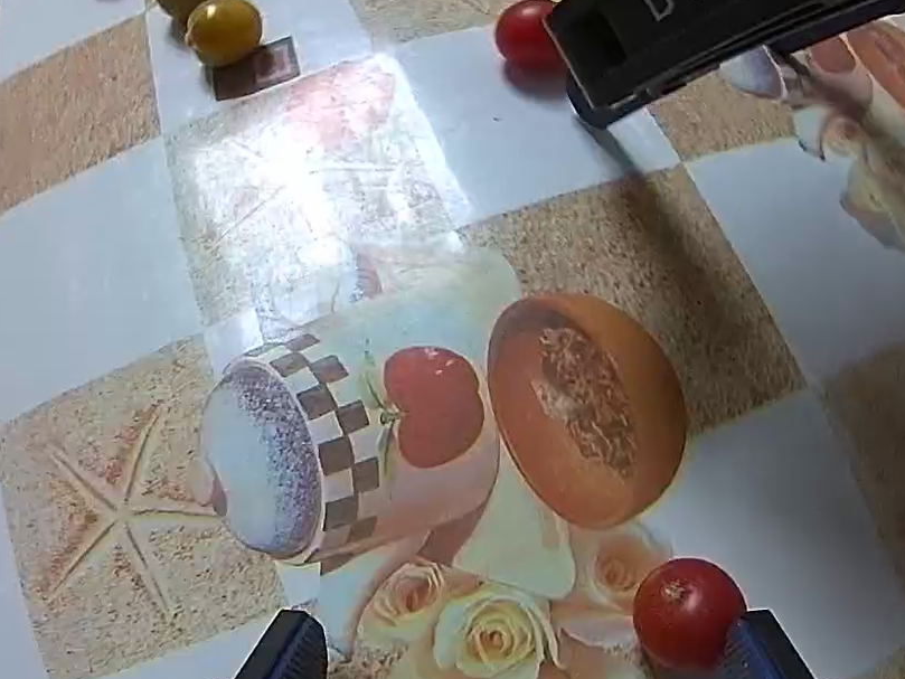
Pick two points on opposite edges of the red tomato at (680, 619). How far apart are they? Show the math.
Actual size ≈ 2.1 cm
Endpoints: (659, 662), (709, 562)
Size in pixels = √((709 − 659)² + (662 − 562)²) = 112 px
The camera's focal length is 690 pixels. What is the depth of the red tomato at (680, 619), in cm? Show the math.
Depth = focal length × actual size / size in pixels = 690 × 2.1 / 112 = 12.9 cm
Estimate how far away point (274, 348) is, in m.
0.145
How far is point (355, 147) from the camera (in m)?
0.160
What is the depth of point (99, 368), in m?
0.140
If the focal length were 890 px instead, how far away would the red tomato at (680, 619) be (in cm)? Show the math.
Depth = focal length × actual size / size in pixels = 890 × 2.1 / 112 = 16.7 cm
